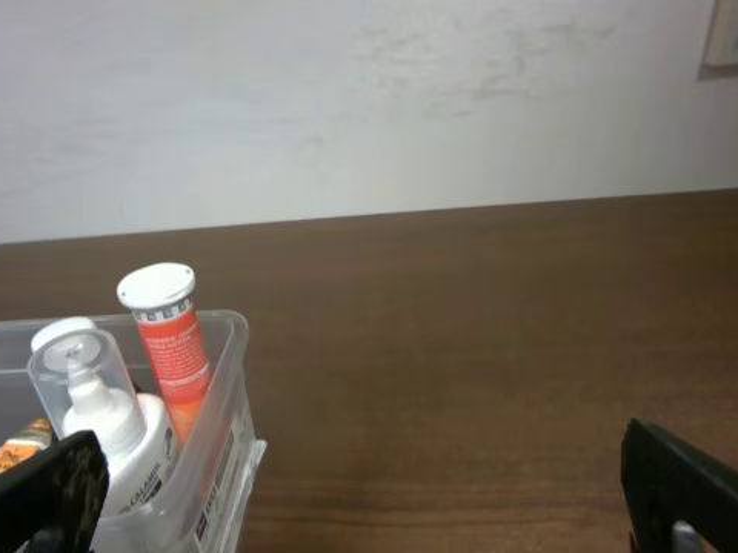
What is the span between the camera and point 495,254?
513 mm

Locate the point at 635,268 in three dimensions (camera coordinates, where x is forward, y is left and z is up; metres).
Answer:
(0.469, -0.244, 0.008)

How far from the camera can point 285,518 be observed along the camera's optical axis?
27.3cm

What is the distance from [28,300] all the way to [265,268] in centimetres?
25.3

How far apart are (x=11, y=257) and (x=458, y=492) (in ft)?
2.020

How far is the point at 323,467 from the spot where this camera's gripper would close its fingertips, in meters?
0.222

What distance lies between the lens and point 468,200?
616mm

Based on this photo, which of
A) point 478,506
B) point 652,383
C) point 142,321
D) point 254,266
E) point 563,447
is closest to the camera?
point 142,321

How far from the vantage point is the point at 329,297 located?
467mm

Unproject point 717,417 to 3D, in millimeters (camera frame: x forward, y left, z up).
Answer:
(315, -213, -86)

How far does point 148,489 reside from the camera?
0.649ft

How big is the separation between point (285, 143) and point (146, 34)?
0.187 metres

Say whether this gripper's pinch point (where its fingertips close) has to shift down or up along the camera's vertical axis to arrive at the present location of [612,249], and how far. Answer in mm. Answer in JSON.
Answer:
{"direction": "up", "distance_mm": 61}

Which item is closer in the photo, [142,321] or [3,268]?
[142,321]

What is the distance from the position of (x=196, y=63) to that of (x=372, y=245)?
282 millimetres

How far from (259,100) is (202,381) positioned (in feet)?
1.334

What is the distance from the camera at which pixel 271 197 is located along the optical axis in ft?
2.024

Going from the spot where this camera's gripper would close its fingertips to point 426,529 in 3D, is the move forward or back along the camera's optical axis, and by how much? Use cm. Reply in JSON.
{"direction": "forward", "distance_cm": 16.8}

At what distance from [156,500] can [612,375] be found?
11.93 inches

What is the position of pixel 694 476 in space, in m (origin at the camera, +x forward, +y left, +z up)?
(0.074, -0.047, -0.029)

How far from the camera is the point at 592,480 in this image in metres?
0.282

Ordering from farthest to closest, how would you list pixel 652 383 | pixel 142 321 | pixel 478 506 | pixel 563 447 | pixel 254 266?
pixel 254 266
pixel 652 383
pixel 563 447
pixel 478 506
pixel 142 321

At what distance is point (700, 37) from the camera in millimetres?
523

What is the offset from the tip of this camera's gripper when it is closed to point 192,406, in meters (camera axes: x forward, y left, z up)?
(0.151, 0.083, -0.031)

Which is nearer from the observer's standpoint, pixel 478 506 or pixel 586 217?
pixel 478 506

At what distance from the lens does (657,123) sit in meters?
0.568
